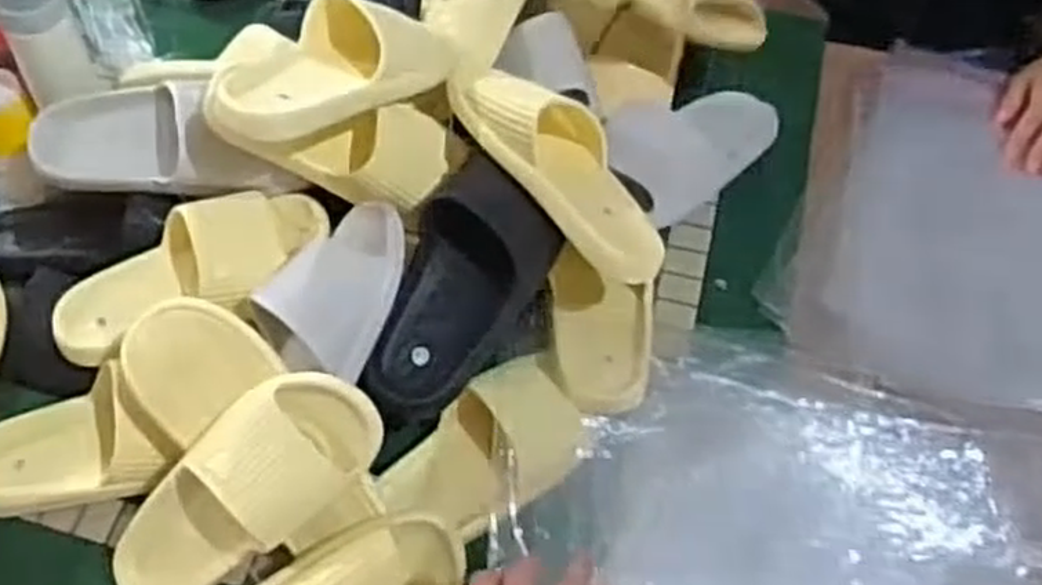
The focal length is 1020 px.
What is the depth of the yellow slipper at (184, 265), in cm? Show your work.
Opposite edges: (52, 326), (323, 207)
Real size across the line of sight ≈ 25.5 cm
Size in the image = sqrt((323 - 52)^2 + (326 - 207)^2) = 296 px
Depth = focal length * real size / size in the image = 1020 * 25.5 / 296 = 87.9 cm
